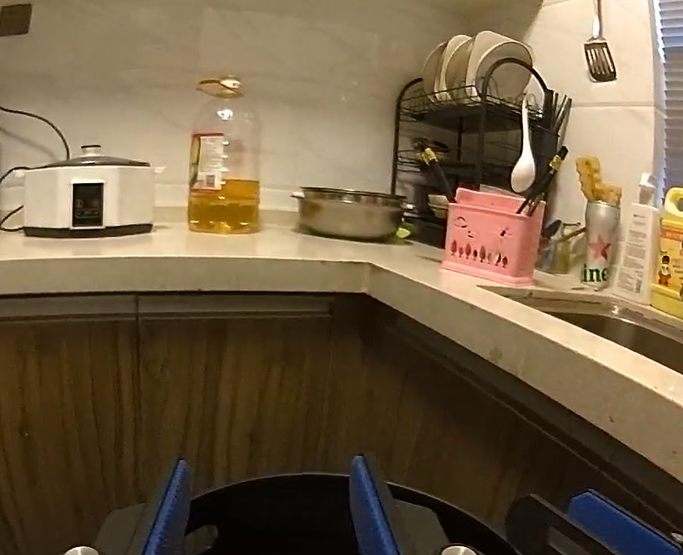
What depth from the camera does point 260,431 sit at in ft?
2.466

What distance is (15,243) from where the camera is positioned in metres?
0.689

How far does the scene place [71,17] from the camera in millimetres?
963

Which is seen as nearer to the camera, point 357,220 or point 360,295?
point 360,295

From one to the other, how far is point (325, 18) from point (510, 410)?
115.8 cm

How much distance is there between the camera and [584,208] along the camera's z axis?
101.7cm

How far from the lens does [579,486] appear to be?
1.214 feet

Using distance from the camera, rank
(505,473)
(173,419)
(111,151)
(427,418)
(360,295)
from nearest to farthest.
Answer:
(505,473) → (427,418) → (173,419) → (360,295) → (111,151)

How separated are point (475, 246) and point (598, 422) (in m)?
0.460

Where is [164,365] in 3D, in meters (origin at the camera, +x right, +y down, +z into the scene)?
(-0.258, 0.125, 0.668)

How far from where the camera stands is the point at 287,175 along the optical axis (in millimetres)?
1259

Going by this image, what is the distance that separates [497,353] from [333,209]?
693mm

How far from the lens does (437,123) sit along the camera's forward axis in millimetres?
1328

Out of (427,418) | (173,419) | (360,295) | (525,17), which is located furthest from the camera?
(525,17)

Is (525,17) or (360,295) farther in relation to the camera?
(525,17)

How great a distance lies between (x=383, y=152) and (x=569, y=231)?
22.66 inches

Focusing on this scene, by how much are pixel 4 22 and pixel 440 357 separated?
126.0cm

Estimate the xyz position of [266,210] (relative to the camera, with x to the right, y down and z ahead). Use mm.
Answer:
(-190, -175, 1239)

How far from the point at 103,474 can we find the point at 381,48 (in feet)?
4.177

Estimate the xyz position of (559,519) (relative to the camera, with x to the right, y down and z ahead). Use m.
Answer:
(0.069, 0.070, 0.124)

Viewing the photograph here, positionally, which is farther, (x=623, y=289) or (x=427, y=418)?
(x=623, y=289)

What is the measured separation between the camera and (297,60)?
1.216 m

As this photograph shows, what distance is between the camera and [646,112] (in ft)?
2.768
